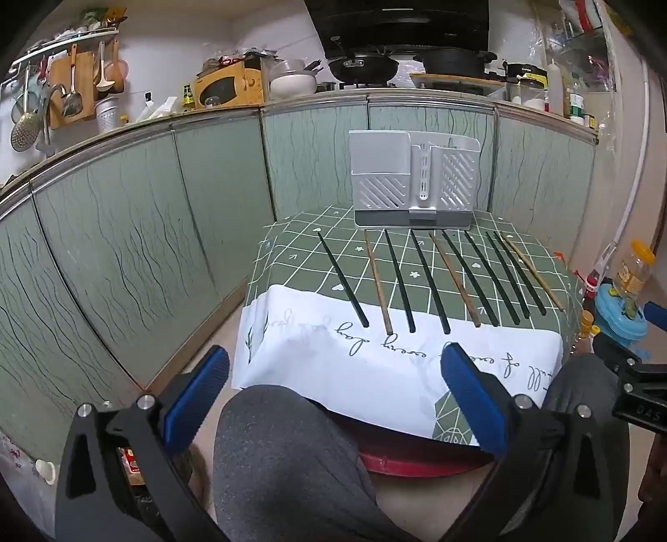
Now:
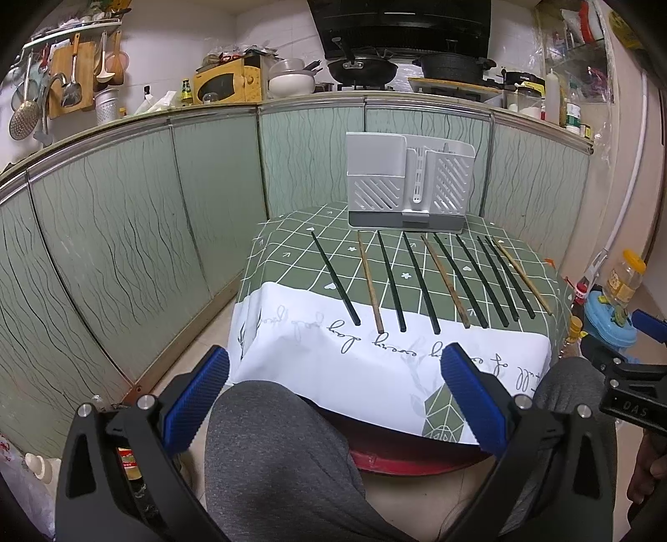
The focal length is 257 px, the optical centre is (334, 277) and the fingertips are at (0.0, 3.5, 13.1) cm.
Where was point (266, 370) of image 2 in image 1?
[273, 373]
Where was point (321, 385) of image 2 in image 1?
[329, 389]
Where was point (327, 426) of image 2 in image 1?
[335, 430]
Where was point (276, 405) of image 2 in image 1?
[283, 411]
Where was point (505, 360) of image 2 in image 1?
[517, 359]
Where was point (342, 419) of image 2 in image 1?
[351, 422]
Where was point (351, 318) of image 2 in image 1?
[359, 320]
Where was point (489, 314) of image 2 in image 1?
[500, 312]
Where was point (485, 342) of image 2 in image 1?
[496, 341]
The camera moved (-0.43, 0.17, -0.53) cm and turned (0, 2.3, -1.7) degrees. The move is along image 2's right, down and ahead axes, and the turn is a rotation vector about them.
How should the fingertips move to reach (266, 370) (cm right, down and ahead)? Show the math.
In image 1: (273, 373)
Lens distortion: small
Corrected for the turn = (273, 373) rotated by (0, -2.3, 1.7) degrees = (259, 372)
Parallax in x = 259 - 266 = -7 px, too small to triangulate
Estimated depth ≈ 28.2 cm
Right of the camera ≈ -8.0 cm
Down from the camera ≈ 10.9 cm
Offset = (right, down, depth) - fingertips = (-8.0, 10.9, 28.2) - (0.0, 3.5, 13.1) = (-8.0, 7.4, 15.1) cm
If I closed now, would that point be between the fingertips? no
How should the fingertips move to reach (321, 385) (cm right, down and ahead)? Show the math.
In image 1: (329, 389)
Lens distortion: small
Corrected for the turn = (329, 389) rotated by (0, -2.3, 1.7) degrees = (315, 389)
Parallax in x = 315 - 321 = -6 px, too small to triangulate
Estimated depth ≈ 26.0 cm
Right of the camera ≈ -1.4 cm
Down from the camera ≈ 11.6 cm
Offset = (right, down, depth) - fingertips = (-1.4, 11.6, 26.0) - (0.0, 3.5, 13.1) = (-1.4, 8.1, 12.9) cm
If I closed now, would that point be between the fingertips? no
